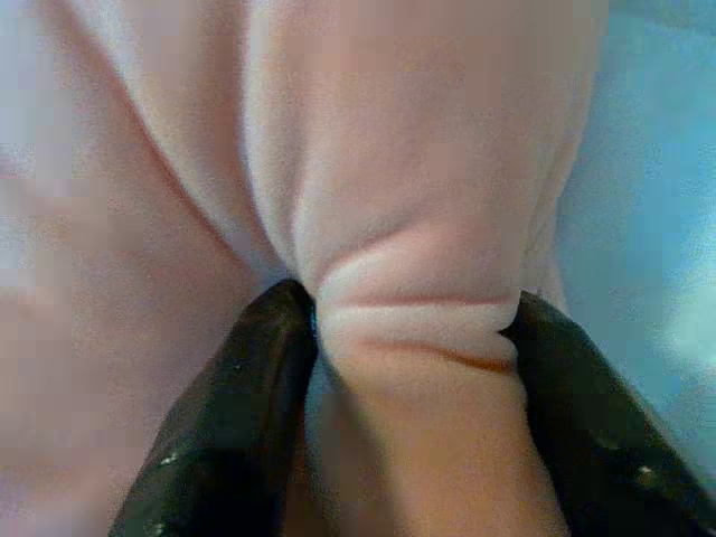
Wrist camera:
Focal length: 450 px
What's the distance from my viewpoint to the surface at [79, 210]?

7.9 cm

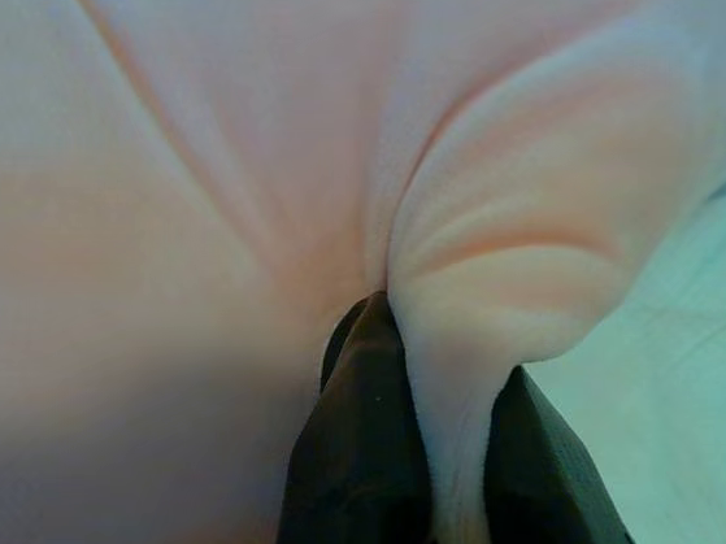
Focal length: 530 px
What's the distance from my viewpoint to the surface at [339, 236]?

9.0 cm

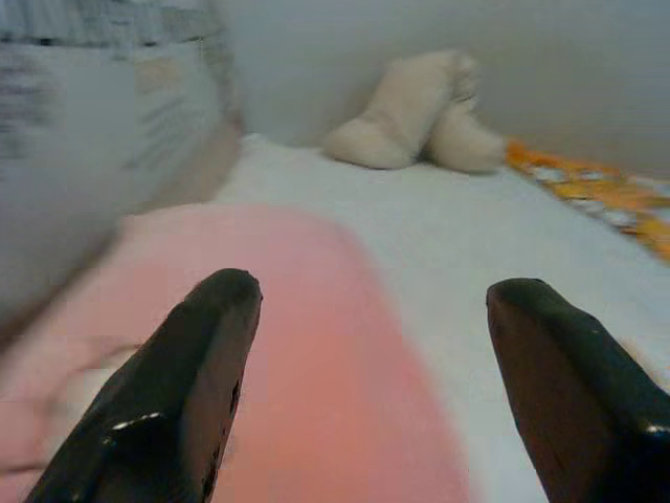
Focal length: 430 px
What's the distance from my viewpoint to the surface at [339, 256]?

35.5 cm

